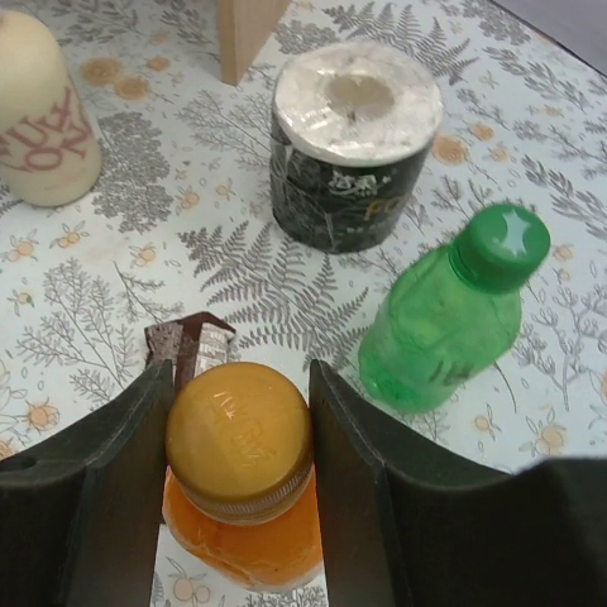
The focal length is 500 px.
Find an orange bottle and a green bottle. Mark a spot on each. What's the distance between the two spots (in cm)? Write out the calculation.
Orange bottle: at (240, 557), depth ~ 15.8 cm
Green bottle: at (436, 331), depth ~ 21.5 cm
Difference in the image plane ~ 10.9 cm
Depth difference = 21.5 - 15.8 = 5.7 cm
Total distance = sqrt(difference in the image plane**2 + depth difference**2) = sqrt(10.9**2 + 5.7**2) = 12.3 cm
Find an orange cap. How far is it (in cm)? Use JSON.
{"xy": [237, 443], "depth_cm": 12.2}
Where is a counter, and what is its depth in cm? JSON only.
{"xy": [96, 318], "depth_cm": 34.6}
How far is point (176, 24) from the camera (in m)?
0.49
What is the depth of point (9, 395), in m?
0.32
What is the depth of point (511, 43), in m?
0.47
